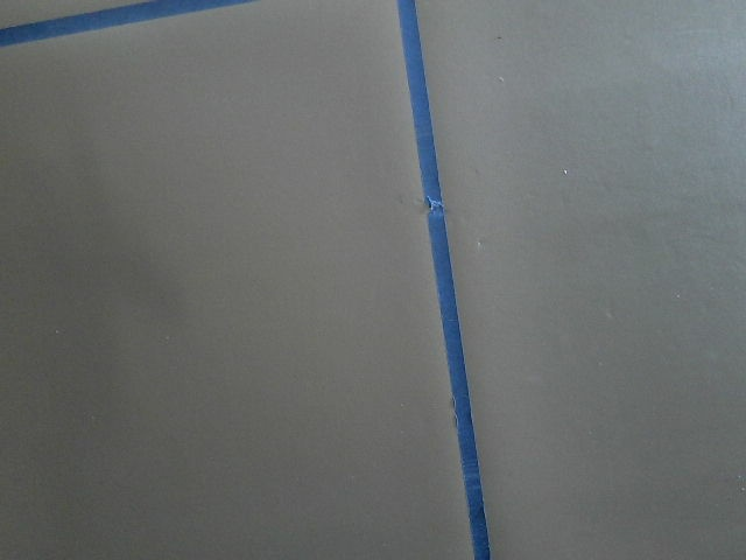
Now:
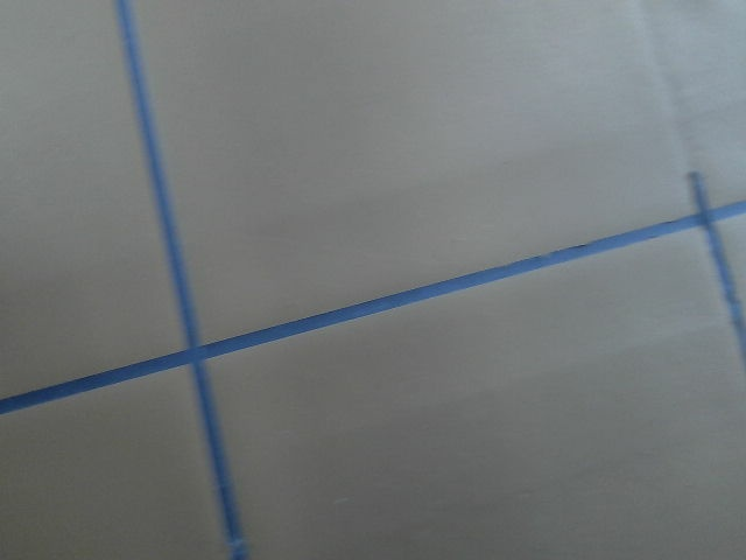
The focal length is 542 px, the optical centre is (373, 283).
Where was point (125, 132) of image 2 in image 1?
out of view
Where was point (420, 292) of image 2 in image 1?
out of view
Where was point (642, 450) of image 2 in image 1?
out of view
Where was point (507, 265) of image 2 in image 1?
out of view
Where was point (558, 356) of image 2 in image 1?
out of view
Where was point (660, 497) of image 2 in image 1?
out of view
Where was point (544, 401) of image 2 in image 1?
out of view
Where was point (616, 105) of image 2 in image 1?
out of view
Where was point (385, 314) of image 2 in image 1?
out of view
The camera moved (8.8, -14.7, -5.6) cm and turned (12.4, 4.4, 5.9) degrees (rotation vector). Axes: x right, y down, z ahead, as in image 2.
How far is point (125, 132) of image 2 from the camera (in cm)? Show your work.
Same point in image 1: out of view, so can't triangulate
Depth by eye ≈ 39.7 cm
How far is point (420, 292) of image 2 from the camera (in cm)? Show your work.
Same point in image 1: out of view, so can't triangulate
Depth by eye ≈ 39.6 cm
